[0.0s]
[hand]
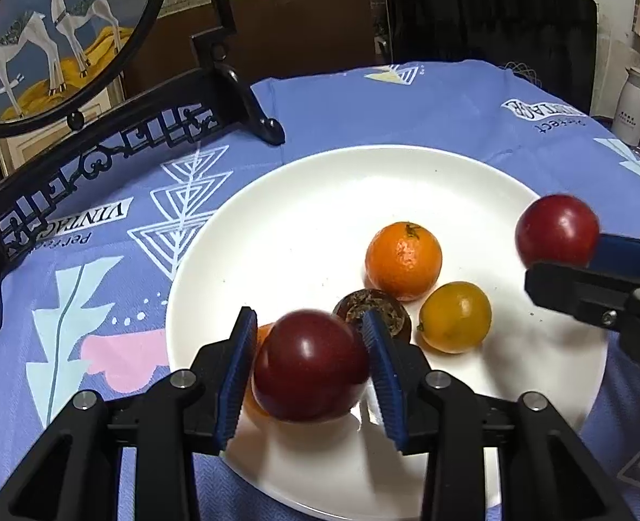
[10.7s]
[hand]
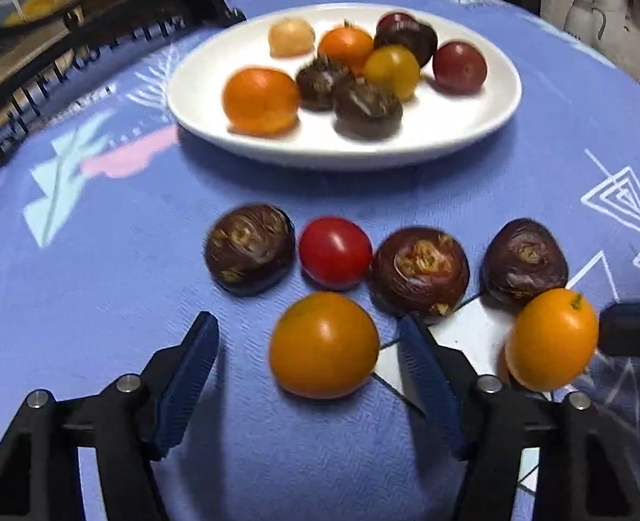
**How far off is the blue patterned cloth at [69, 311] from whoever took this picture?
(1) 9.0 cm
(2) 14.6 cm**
2

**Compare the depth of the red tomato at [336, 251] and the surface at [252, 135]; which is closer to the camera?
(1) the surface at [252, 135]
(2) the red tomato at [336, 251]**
2

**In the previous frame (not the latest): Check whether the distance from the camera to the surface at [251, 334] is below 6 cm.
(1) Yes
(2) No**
2

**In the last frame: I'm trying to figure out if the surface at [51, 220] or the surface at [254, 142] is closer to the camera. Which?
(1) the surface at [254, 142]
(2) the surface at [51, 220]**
1

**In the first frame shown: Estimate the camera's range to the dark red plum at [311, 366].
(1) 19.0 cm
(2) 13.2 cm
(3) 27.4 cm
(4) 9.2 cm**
4

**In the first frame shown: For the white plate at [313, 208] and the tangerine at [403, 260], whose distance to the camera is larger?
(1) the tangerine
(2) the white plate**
2

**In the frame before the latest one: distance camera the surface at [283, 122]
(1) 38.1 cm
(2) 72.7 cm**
1

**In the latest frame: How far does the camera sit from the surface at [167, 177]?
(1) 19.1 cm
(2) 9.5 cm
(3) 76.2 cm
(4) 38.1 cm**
1

